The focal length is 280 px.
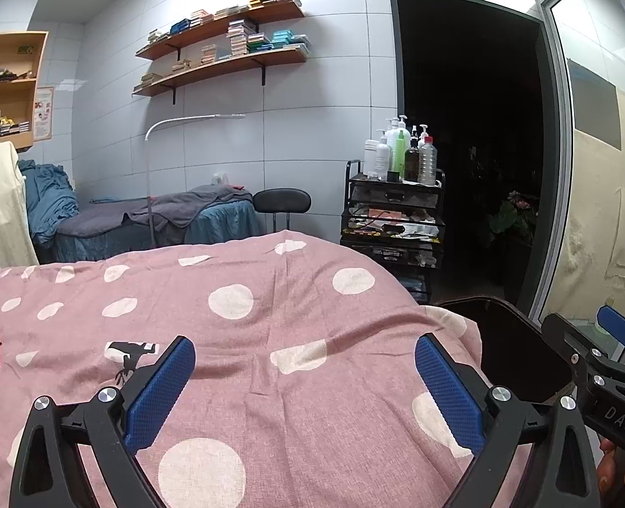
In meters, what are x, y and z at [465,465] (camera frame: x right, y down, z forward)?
(0.107, 0.145, 0.125)

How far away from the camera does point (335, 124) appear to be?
133.2 cm

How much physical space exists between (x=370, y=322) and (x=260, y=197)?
1262mm

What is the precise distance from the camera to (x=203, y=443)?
0.515 feet

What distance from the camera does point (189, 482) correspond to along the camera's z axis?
0.402 feet

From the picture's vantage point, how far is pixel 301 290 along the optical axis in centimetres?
42.2

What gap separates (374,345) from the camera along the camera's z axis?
0.272 m

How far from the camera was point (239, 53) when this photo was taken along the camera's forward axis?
45.14 inches

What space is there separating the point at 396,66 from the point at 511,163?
1.907 meters

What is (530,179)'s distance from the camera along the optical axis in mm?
2062

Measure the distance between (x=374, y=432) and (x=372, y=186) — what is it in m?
0.865

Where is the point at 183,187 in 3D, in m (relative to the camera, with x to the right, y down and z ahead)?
(-0.869, -0.451, 1.685)

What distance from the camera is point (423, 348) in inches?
4.13

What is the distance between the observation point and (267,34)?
1220mm

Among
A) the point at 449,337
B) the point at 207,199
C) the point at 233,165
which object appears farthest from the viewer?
the point at 233,165

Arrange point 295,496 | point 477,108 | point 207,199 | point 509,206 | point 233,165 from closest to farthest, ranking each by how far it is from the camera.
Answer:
1. point 295,496
2. point 207,199
3. point 233,165
4. point 509,206
5. point 477,108

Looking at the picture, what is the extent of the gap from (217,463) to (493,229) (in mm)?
2268

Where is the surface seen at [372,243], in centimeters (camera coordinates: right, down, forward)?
(18.7, -3.3, 84.3)

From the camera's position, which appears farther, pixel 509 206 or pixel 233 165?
pixel 509 206

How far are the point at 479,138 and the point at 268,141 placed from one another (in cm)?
211.7

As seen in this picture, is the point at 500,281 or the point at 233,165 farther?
the point at 500,281

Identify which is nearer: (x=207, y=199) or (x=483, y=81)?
(x=207, y=199)

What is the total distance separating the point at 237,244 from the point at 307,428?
18.67 inches
